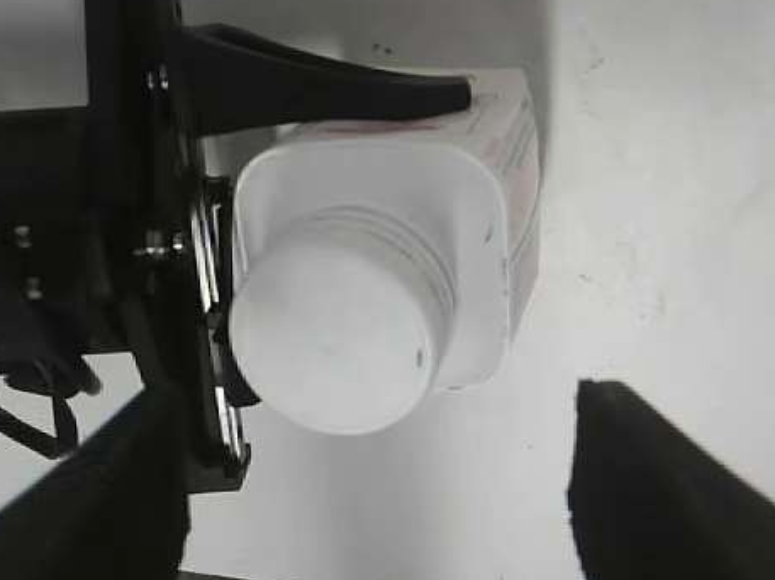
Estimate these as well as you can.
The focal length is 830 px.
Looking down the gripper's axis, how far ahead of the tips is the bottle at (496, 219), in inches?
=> 2.2
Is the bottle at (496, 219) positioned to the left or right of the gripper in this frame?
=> right
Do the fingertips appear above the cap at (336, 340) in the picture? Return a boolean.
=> false
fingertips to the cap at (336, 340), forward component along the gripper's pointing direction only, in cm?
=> 3.2
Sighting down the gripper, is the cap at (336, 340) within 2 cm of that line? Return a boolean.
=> true
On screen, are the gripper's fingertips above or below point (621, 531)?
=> above
